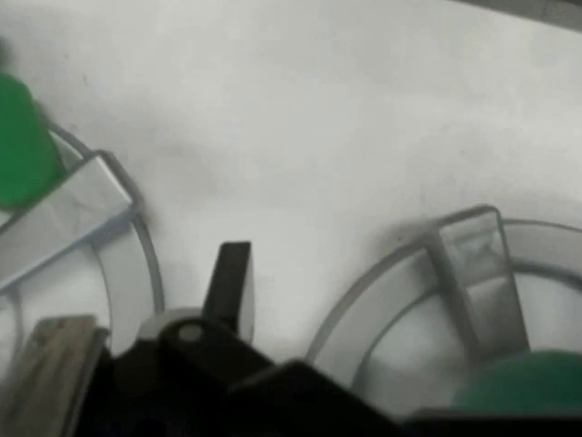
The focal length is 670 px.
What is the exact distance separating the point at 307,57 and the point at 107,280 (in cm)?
8.8

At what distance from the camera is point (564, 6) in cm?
69.1

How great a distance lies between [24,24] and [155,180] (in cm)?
6.0

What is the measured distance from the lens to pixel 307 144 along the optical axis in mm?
203

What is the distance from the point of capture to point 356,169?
0.669 ft

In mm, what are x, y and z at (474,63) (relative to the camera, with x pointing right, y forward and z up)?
(57, 206, 49)

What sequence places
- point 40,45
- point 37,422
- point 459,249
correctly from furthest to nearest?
1. point 40,45
2. point 459,249
3. point 37,422

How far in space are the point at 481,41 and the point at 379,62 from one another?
3.3 cm

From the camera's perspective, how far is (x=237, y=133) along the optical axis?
20.2 cm

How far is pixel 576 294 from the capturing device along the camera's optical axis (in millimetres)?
205

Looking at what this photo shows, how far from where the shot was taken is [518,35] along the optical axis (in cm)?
20.7

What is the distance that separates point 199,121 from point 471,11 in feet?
0.300

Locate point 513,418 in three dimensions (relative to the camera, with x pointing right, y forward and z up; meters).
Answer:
(0.032, 0.097, -0.029)

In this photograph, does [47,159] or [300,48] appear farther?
[300,48]

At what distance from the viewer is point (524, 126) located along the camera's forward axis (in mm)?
207

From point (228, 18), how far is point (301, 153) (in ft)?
0.152

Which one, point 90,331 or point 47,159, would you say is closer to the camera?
point 90,331

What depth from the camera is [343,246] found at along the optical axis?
20.4cm

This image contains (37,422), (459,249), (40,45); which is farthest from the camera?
(40,45)

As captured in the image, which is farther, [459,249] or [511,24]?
[511,24]

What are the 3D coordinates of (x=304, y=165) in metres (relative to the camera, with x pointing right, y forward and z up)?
(0.004, 0.203, 0.016)

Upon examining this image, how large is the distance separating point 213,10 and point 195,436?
0.131 metres

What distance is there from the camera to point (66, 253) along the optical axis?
7.07 inches
